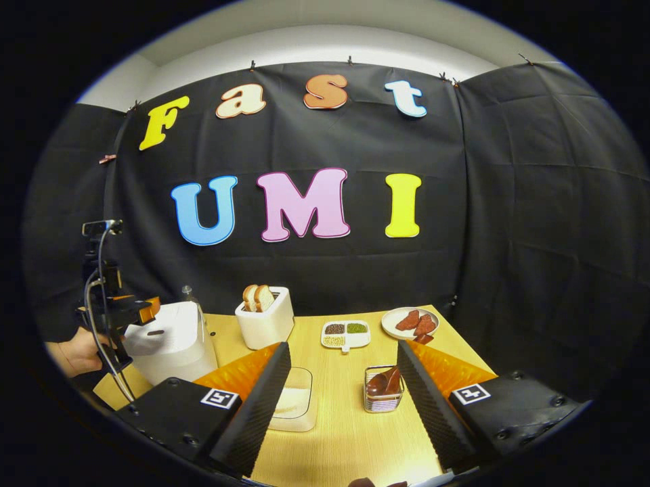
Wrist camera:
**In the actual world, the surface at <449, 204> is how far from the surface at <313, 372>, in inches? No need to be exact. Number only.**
37

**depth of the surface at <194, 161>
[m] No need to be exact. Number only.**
0.78

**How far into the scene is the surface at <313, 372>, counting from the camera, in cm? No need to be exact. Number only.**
48

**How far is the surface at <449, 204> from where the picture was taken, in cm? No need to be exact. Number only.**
87

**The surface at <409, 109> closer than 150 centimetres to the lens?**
yes

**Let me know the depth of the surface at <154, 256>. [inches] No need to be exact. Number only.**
31

